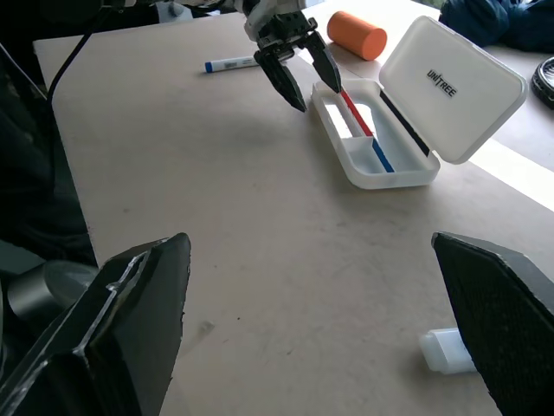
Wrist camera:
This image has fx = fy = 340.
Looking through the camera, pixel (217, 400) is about 17.9 centimeters away.
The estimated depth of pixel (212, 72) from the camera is 46.8 centimeters.
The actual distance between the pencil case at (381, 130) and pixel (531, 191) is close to 14.5 centimeters.
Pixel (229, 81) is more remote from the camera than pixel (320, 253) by 19.7 centimeters.
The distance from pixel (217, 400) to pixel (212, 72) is 41.2 centimeters.
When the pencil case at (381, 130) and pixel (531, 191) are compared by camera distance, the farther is the pencil case at (381, 130).
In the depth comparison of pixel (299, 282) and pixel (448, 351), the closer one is pixel (448, 351).
